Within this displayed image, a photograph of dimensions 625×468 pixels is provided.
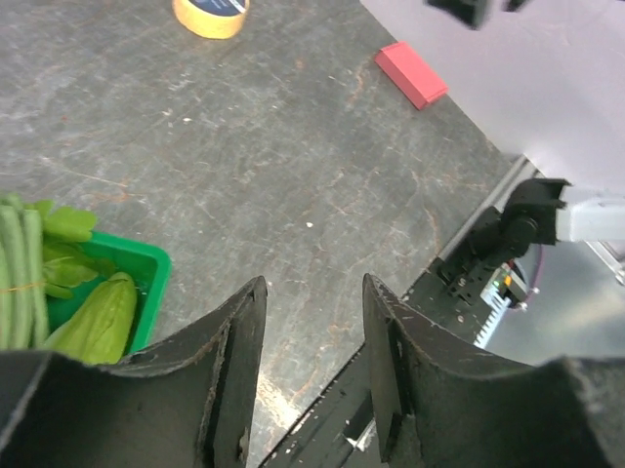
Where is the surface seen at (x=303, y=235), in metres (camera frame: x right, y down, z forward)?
(-0.019, 0.001, 0.479)

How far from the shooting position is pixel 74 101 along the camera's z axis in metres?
0.429

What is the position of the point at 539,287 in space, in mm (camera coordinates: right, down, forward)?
(361, 85, 620)

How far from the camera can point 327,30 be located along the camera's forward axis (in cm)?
68.3

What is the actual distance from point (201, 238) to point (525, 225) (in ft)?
1.287

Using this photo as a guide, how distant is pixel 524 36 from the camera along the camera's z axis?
656 mm

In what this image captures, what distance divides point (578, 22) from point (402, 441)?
759 mm

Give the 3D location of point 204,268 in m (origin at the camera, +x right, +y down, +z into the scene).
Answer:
(-0.122, 0.036, 0.410)

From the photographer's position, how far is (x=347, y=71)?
0.654m

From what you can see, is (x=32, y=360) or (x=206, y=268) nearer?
(x=32, y=360)

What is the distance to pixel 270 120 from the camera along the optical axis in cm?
53.7

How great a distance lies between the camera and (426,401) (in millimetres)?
65

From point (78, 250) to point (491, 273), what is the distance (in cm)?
53.3

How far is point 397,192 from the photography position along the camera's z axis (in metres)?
0.581

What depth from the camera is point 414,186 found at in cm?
60.3

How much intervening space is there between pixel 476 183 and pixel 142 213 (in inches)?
21.26

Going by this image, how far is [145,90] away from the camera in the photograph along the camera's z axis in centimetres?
47.4

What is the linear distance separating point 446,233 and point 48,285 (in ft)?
1.658

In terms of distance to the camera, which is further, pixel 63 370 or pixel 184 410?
pixel 184 410

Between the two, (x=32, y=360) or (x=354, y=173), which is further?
(x=354, y=173)

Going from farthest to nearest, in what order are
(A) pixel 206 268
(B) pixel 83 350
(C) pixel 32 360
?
(A) pixel 206 268, (B) pixel 83 350, (C) pixel 32 360

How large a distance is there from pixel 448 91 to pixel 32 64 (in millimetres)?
699

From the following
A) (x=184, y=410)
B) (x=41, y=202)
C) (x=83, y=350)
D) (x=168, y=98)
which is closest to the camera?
(x=184, y=410)
